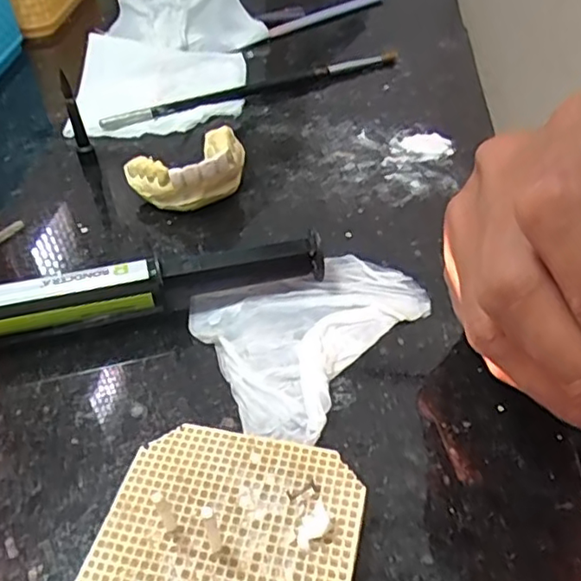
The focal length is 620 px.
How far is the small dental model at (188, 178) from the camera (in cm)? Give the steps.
Edges: (131, 188), (244, 148)
Real size across the view ≈ 5.5 cm
Size in pixels = √((244 - 131)² + (188 - 148)²) = 120 px
Distance = focal length × real size / size in pixels = 620 × 5.5 / 120 = 28.4 cm
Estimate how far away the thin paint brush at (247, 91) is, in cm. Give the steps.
Edges: (100, 127), (397, 57)
Real size across the view ≈ 18.0 cm
Size in pixels = √((397 - 100)² + (127 - 57)²) = 305 px
Distance = focal length × real size / size in pixels = 620 × 18.0 / 305 = 36.6 cm
